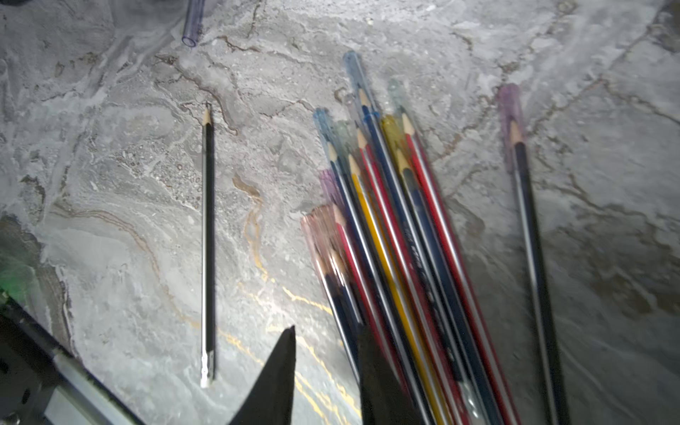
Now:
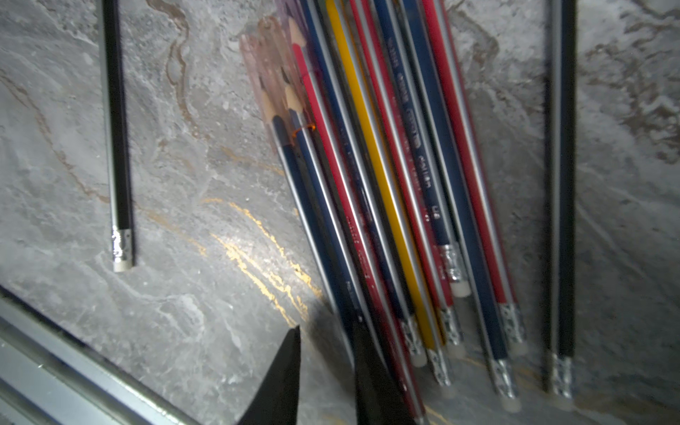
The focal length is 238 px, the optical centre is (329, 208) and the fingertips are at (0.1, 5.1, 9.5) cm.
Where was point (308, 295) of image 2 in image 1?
[352, 415]
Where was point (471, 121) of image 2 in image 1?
[469, 283]
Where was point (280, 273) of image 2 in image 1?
[329, 394]
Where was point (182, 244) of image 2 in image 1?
[251, 364]
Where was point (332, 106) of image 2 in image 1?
[366, 267]
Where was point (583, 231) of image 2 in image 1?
[572, 372]
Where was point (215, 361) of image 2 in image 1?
out of view
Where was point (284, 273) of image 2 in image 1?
[332, 394]
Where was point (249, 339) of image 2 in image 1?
out of view
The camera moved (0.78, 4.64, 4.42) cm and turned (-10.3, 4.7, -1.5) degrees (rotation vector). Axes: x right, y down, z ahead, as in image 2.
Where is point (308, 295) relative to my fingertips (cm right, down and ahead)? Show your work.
In image 1: (352, 415)
Lens distortion: small, but non-square pixels can throw off triangulation
Depth by eye ~ 10.7 cm
Right of the camera ~ -0.9 cm
Down from the camera ~ 3.7 cm
Offset = (right, down, depth) - fingertips = (-0.9, 3.7, 10.7) - (0.1, 5.1, 9.5) = (-1.0, -1.4, 1.2) cm
Would closing now pinch that exact spot? no
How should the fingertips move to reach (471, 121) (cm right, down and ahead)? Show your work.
In image 1: (469, 283)
Lens distortion: small, but non-square pixels can throw off triangulation
Depth by eye ~ 9.3 cm
Right of the camera ~ 5.5 cm
Down from the camera ~ -3.1 cm
Offset = (right, down, depth) - fingertips = (5.5, -3.1, 9.3) - (0.1, 5.1, 9.5) = (5.4, -8.2, -0.2) cm
Would closing now pinch that exact spot? no
